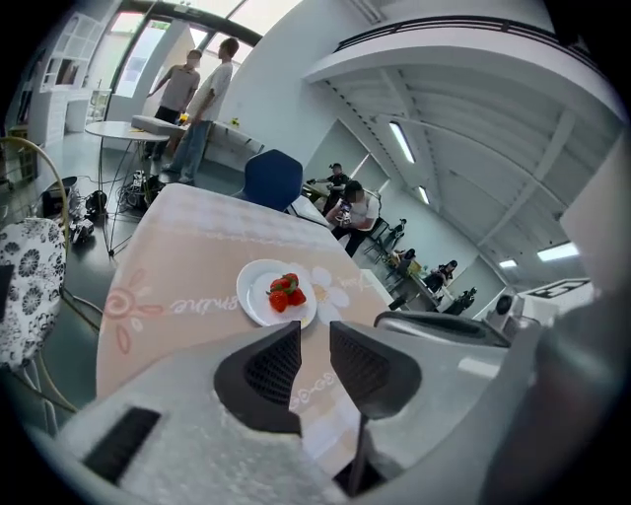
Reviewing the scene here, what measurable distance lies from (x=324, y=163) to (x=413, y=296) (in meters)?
3.911

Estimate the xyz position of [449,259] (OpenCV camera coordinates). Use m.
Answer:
(4.412, 0.365, 3.945)

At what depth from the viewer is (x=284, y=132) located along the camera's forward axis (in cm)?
275.5

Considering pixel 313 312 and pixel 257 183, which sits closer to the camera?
pixel 313 312

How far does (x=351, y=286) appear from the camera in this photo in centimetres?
43.2

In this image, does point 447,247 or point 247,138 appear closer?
point 247,138

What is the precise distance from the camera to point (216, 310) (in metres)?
0.177

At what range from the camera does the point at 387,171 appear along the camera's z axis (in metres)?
4.887

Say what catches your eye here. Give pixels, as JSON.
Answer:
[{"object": "tablecloth", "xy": [177, 287]}]

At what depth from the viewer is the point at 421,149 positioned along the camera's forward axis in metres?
2.529

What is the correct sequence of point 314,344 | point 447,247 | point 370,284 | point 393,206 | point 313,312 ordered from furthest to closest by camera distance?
point 393,206, point 447,247, point 370,284, point 313,312, point 314,344

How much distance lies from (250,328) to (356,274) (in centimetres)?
40.0

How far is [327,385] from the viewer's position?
0.570ft

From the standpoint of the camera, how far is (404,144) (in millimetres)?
2303

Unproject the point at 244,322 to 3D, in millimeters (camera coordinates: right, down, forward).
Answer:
(-103, 106, 189)

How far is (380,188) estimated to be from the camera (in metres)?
5.228

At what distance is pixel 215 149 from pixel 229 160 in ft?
1.171

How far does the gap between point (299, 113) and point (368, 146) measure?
2307 mm
